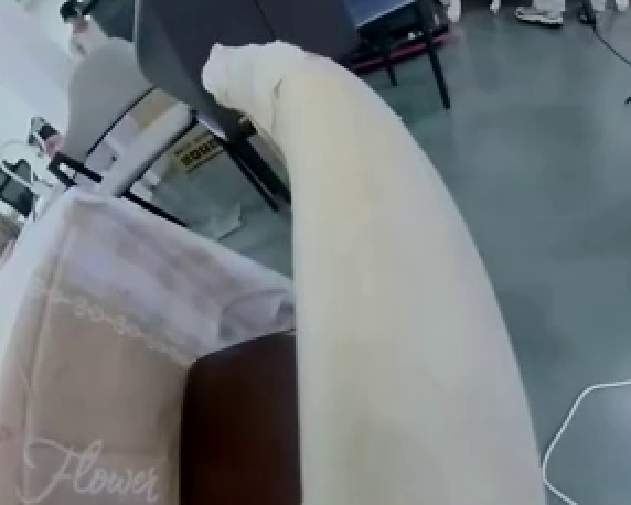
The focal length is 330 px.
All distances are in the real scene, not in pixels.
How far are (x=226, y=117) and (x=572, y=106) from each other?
1.069 meters

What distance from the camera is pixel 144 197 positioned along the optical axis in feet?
6.939

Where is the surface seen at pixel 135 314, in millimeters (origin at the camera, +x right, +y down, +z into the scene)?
(-219, 61, 409)

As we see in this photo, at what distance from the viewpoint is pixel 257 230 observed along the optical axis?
1306 mm

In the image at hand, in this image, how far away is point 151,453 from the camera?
373 millimetres

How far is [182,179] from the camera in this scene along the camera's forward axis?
76.17 inches

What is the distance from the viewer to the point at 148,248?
436 millimetres

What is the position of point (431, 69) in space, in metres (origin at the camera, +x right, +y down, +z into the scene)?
(0.447, -0.839, 1.442)

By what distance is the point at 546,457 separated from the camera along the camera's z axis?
44.5 cm

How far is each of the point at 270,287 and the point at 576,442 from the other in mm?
650

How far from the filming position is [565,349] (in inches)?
21.52

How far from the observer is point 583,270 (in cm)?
62.7

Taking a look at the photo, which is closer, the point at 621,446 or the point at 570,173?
the point at 621,446

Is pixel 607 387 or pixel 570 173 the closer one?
pixel 607 387

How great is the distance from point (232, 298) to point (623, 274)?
82.4 centimetres

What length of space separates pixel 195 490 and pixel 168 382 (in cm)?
14.8

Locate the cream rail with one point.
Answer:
(389, 349)

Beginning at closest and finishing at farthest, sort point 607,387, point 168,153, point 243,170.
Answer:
point 607,387
point 243,170
point 168,153
